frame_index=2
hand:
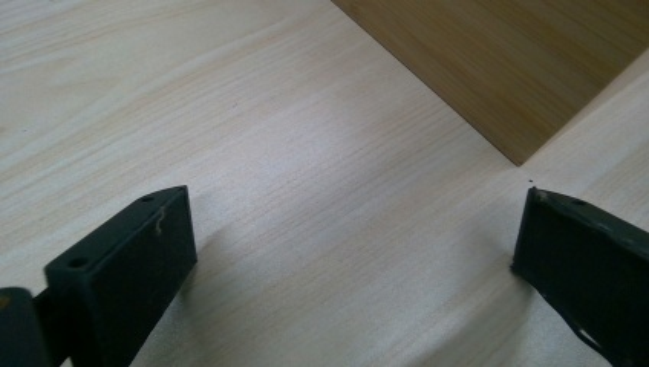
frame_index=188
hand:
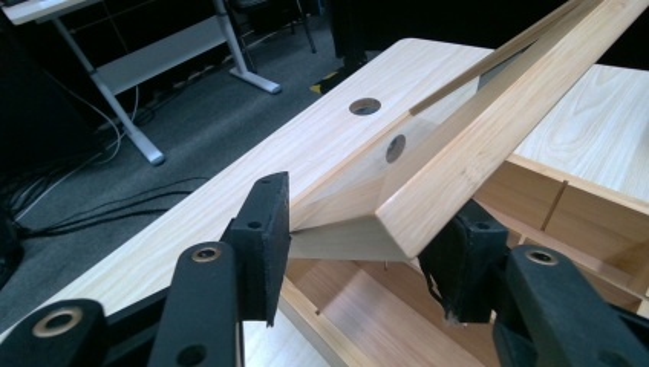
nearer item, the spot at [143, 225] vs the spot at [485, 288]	the spot at [485, 288]
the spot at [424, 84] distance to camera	0.546 m
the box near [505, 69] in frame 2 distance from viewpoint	0.093 m
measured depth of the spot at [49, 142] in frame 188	1.542 m
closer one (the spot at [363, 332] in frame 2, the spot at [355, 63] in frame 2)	the spot at [363, 332] in frame 2
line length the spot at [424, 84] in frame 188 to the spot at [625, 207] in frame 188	0.357 m
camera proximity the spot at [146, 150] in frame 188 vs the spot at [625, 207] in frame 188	the spot at [625, 207] in frame 188
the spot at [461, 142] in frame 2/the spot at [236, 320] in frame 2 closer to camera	the spot at [236, 320] in frame 2
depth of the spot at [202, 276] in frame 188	0.063 m
